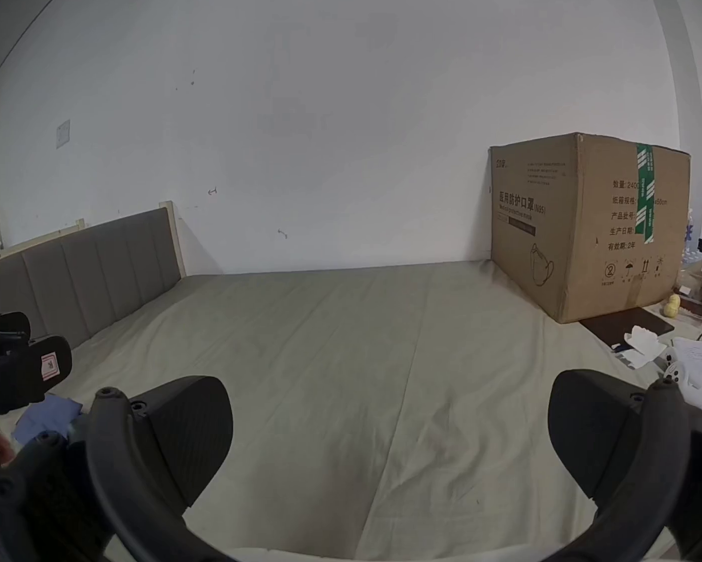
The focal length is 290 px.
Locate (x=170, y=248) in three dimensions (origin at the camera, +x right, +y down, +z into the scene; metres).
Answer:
(-0.891, -0.132, 1.236)

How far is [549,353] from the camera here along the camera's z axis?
522 millimetres

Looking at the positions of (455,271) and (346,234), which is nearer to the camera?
(455,271)

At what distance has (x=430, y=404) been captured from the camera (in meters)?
0.469

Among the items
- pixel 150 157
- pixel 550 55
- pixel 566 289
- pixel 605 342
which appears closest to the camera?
pixel 605 342

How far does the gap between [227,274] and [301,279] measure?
419mm

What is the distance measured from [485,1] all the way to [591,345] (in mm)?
1397

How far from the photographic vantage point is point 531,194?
727 millimetres

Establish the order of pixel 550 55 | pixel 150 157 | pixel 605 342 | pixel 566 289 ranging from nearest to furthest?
1. pixel 605 342
2. pixel 566 289
3. pixel 550 55
4. pixel 150 157

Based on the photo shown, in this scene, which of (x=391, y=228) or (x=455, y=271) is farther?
(x=391, y=228)

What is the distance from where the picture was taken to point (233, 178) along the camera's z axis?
3.846 ft

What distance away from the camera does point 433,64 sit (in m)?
0.898

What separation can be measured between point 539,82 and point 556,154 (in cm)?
68.4

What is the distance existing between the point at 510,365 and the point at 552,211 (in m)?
0.433

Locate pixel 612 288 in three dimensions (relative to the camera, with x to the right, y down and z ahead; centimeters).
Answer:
(71.1, 5.0, 56.2)

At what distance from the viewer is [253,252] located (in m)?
1.288

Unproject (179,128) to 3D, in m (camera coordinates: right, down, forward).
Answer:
(-0.862, -0.695, 1.100)

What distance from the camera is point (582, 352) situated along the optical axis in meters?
0.491

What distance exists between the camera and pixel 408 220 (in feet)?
3.812

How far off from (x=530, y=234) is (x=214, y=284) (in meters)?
1.240

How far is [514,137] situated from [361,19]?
841 mm

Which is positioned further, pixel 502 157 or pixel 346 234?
pixel 346 234

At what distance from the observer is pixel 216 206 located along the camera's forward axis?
48.33 inches
